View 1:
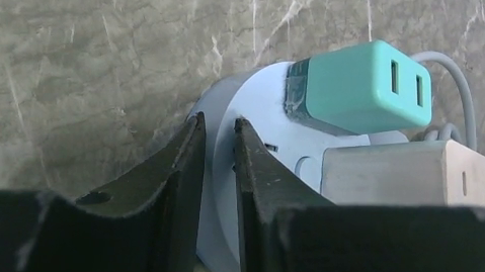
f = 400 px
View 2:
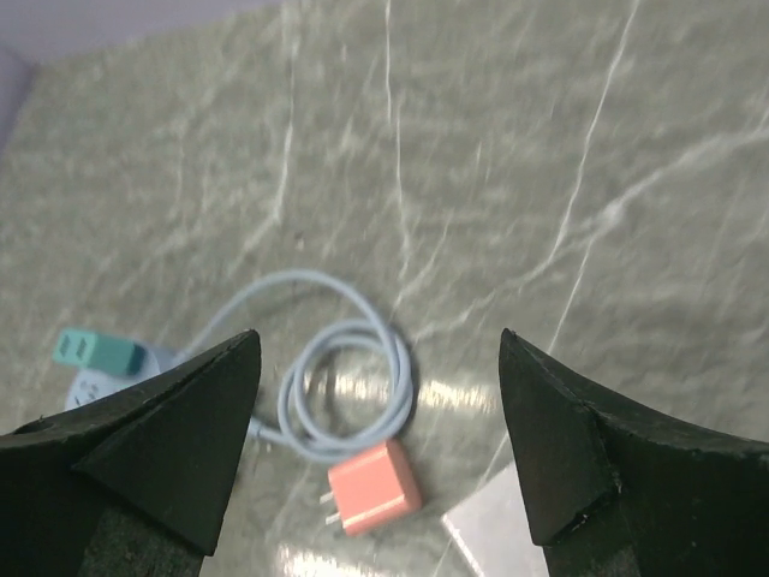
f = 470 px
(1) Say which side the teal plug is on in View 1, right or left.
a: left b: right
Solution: b
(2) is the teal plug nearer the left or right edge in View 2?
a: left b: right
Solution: a
